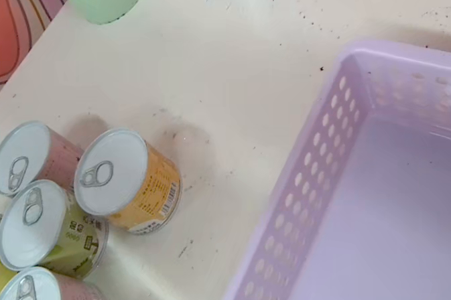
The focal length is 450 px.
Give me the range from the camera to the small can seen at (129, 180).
38.2 cm

